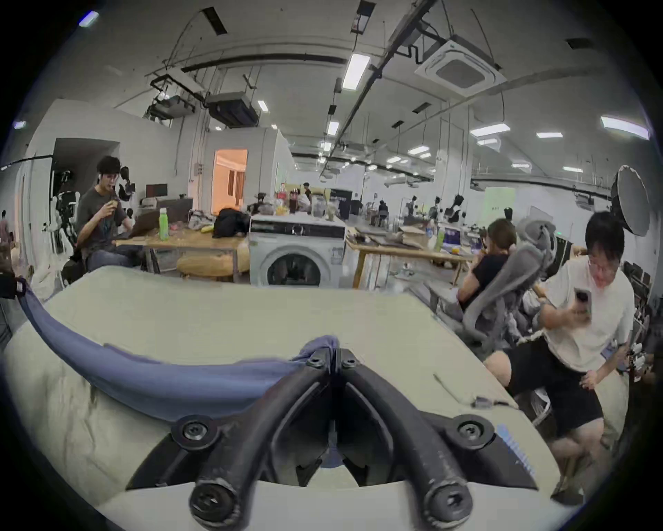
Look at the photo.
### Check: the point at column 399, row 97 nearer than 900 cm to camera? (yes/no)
yes

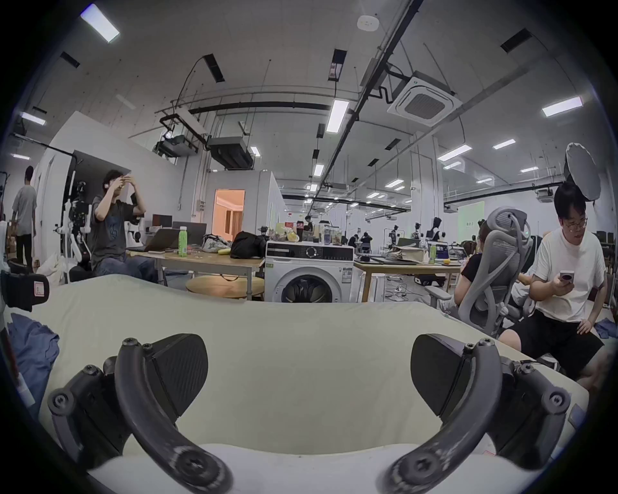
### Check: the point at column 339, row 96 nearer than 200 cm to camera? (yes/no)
no

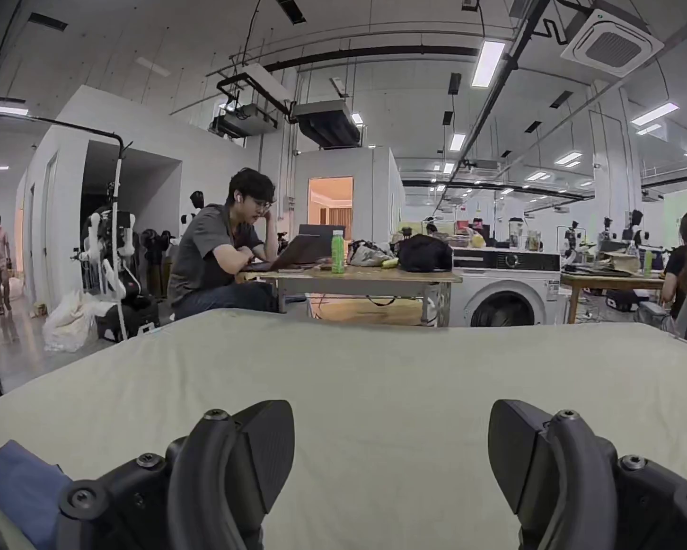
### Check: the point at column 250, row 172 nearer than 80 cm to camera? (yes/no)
no

